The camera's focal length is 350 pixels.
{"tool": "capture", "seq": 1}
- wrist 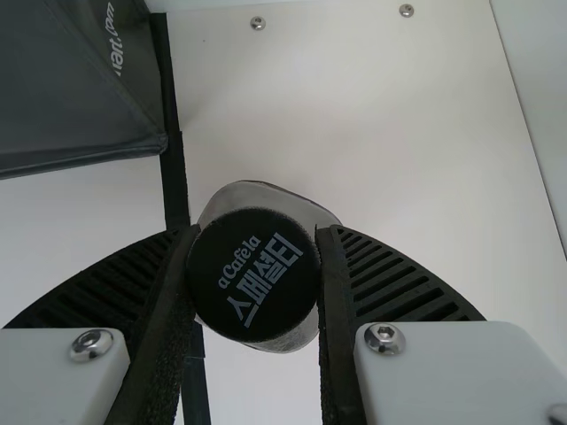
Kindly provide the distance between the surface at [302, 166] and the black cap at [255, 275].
20.2 cm

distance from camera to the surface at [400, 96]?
30.6 cm

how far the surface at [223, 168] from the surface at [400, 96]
16.7 cm

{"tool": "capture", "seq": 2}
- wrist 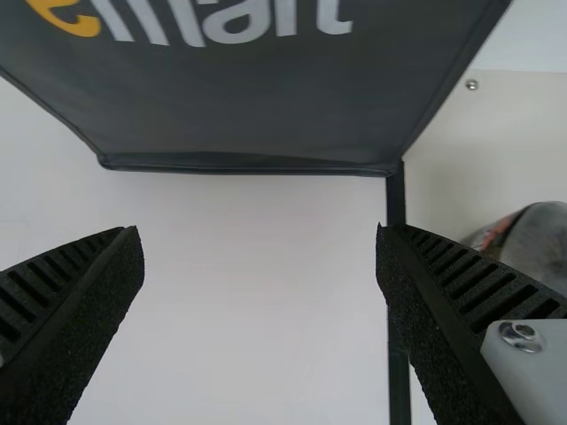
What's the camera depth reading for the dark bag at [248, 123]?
25.2 cm

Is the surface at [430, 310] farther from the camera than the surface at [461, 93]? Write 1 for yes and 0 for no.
0

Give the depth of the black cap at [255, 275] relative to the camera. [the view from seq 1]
9.3 cm

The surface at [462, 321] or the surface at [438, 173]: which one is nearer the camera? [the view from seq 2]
the surface at [462, 321]

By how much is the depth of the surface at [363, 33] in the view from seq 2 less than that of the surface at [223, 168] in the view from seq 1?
11.5 cm

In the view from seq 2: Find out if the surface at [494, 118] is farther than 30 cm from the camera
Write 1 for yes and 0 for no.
1

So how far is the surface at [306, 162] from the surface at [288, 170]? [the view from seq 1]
1.7 cm

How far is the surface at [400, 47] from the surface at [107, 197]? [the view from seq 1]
28.6 cm

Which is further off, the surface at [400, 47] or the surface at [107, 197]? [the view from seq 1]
the surface at [400, 47]

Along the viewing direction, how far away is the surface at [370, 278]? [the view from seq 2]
31.4 cm

